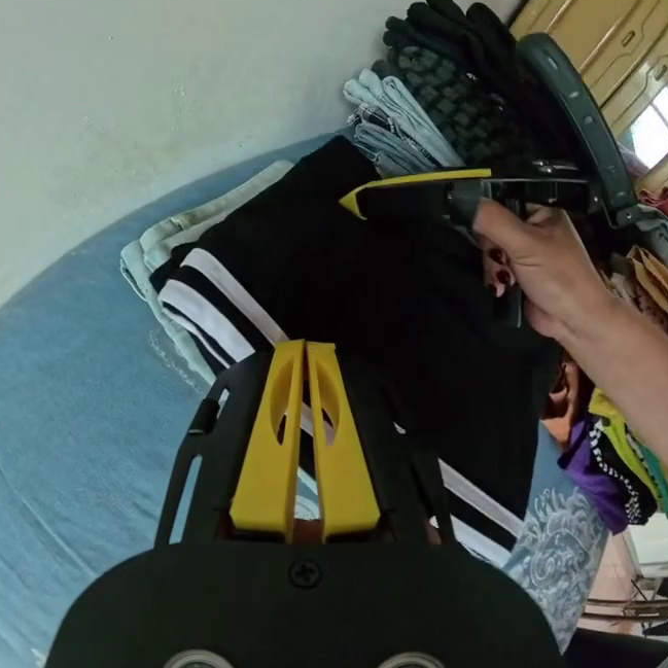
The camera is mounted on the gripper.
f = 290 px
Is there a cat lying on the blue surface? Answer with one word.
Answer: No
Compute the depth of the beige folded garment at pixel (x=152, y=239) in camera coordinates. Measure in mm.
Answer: 258 mm.
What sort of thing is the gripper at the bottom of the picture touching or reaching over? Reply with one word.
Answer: Clothing
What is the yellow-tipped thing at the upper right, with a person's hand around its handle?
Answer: Another hand-held gripper
